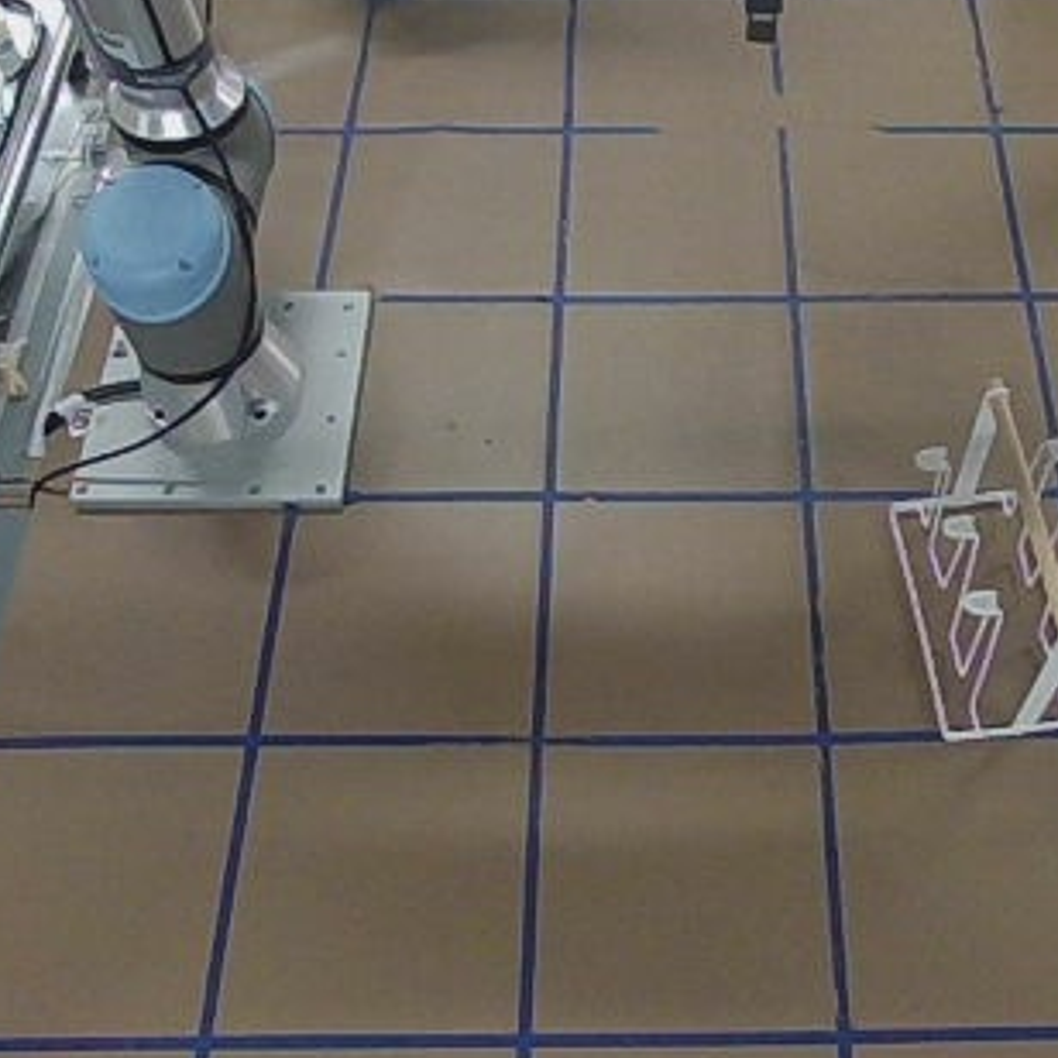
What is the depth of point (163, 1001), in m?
0.96
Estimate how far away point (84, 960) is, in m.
0.98
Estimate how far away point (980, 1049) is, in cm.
93.7
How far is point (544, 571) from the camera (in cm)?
114.1
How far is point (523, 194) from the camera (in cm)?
136.9
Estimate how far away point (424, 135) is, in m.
1.41
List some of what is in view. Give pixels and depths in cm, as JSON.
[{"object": "white wire rack", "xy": [1008, 626], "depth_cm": 111.0}]
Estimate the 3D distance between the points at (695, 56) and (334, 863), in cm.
99.5
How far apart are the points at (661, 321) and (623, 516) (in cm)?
23.2
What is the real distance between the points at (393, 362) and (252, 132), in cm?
24.9
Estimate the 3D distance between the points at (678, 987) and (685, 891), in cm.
7.4
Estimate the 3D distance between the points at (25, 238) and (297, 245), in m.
1.24
